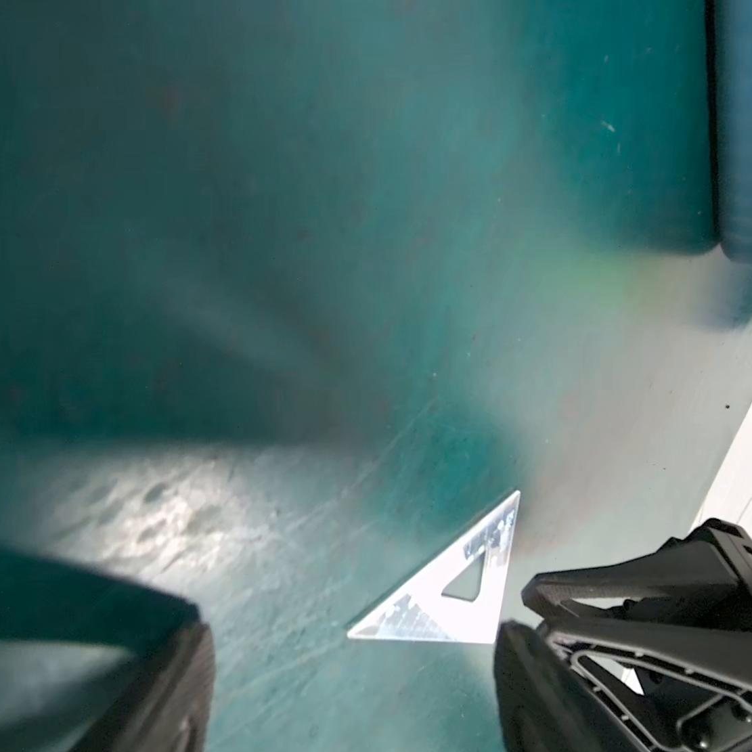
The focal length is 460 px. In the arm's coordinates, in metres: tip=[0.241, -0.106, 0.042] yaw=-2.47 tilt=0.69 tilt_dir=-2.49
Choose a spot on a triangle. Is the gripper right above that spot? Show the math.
Triangle: pixel (423, 613)
Where the gripper would land: (280, 560)
Gap right in the image ≈ 0.060 m
Gap up in the image ≈ -0.066 m
Image right, in the arm's axes = (cos(yaw), sin(yaw)) = (cos(-2.47), sin(-2.47)) = (-0.783, -0.622)
Image up, in the arm's axes = (-sin(yaw), cos(yaw)) = (0.622, -0.783)
Move = gap right × image right + gap up × image up = 0.060 × (-0.783, -0.622) + (-0.066) × (0.622, -0.783) = (-0.088, 0.014) m
Target = tip + move = (0.241, -0.106) + (-0.088, 0.014) = (0.153, -0.092) m
Distance to move = √((-0.088)² + 0.014²) = 0.089 m
Lined up (within 0.02 m)? 0.089 ≥ 0.02, so no
